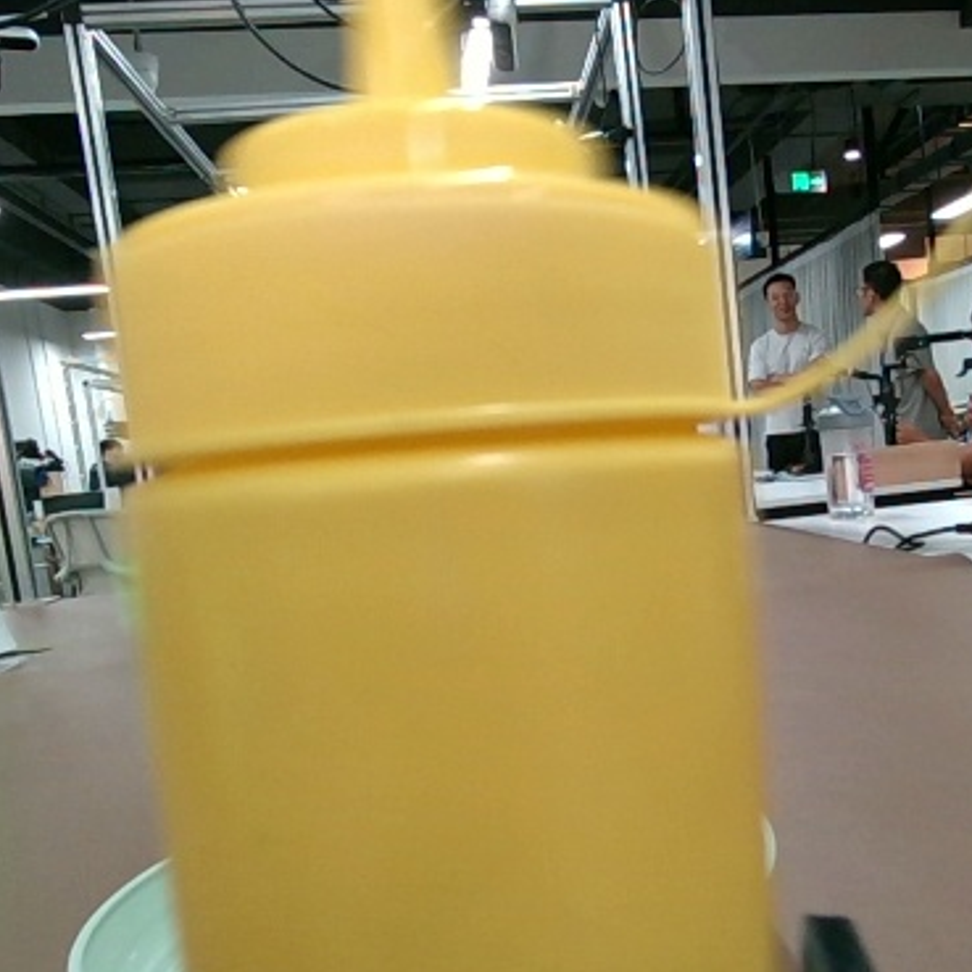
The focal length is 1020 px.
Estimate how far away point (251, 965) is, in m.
0.09
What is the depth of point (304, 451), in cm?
8.3
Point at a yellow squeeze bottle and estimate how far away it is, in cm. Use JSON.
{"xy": [457, 657], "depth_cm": 8.4}
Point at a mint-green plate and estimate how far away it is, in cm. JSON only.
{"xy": [114, 949], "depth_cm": 27.8}
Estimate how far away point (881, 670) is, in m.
0.60
